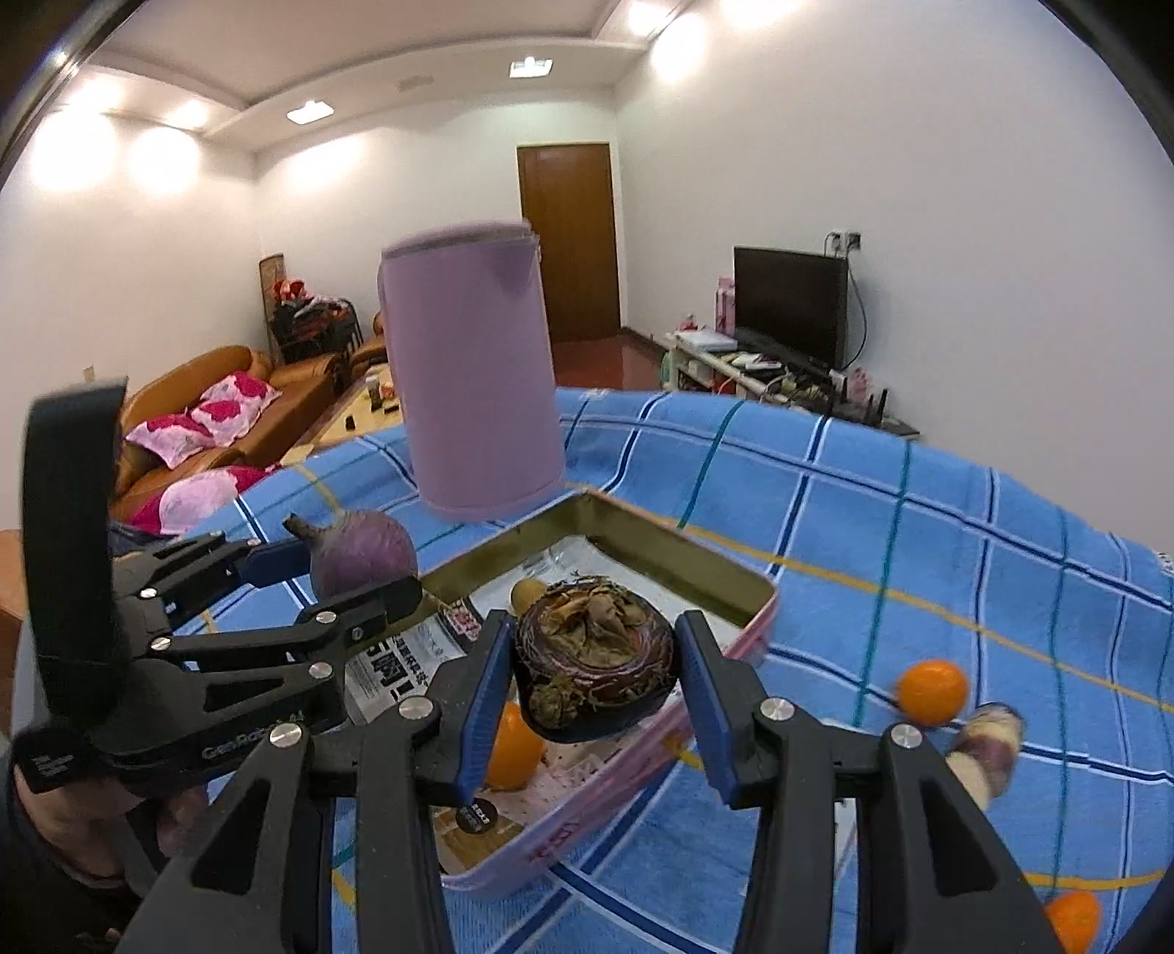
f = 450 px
**Counting the orange at <932, 692> and the brown-topped fruit at <595, 661>, how many lie further right in the image than the brown-topped fruit at <595, 661>: one or none? Format: JSON**
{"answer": "one"}

**A list sorted from nearest to farthest from the camera puts the orange at <932, 692> before the brown-topped fruit at <595, 661>. Is that order correct or wrong? Format: JSON**
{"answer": "wrong"}

**If I'm looking into the lens and want the brown-topped fruit at <595, 661> moved next to the orange at <932, 692>, do I move it to my right or left? Format: JSON**
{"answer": "left"}

**Suppose a cable pulls the orange at <932, 692> and the brown-topped fruit at <595, 661> toward the lens at the same speed. Does the brown-topped fruit at <595, 661> arrive first? Format: JSON**
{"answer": "yes"}

